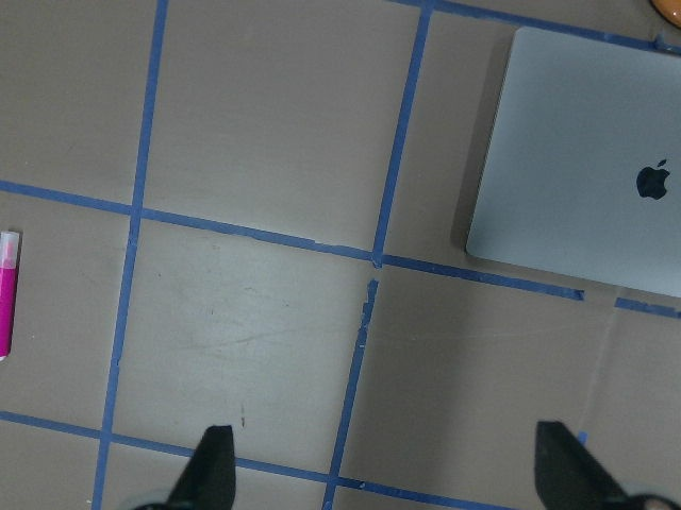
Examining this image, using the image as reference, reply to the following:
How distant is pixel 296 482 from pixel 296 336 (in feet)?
0.527

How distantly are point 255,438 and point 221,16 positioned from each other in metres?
0.421

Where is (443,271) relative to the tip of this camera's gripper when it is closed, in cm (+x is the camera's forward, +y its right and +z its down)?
(32.7, 8.5, -4.1)

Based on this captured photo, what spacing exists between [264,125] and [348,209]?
114 mm

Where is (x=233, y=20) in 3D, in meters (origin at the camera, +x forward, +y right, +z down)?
(0.461, -0.105, -0.219)

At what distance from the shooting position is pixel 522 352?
49.6 centimetres

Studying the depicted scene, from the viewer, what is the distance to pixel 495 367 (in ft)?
1.637

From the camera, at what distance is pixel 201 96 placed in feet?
1.545

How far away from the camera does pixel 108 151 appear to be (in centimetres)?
48.0

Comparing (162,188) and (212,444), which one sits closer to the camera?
(212,444)

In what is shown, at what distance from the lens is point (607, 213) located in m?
0.470

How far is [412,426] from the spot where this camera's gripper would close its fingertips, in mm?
374

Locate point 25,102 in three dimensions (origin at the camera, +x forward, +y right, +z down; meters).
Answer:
(0.476, -0.311, -0.148)

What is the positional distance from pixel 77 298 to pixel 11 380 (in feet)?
0.389

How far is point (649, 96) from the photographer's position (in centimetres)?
45.5

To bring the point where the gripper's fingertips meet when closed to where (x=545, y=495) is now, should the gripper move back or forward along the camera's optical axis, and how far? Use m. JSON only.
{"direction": "back", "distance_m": 0.022}

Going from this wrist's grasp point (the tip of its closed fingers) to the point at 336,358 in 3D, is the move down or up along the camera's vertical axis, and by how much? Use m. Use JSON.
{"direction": "down", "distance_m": 0.048}

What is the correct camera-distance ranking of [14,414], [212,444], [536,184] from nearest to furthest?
[212,444], [536,184], [14,414]

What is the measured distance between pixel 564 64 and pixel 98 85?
0.440 meters

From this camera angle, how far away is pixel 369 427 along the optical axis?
511 millimetres

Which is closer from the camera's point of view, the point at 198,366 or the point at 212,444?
the point at 212,444

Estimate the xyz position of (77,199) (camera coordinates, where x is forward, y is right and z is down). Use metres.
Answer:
(0.487, -0.266, -0.055)

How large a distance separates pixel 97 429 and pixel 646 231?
59.1 centimetres

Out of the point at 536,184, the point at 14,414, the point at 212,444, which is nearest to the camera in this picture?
the point at 212,444

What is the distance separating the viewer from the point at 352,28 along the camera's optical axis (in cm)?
45.9

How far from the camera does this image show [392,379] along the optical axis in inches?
19.82
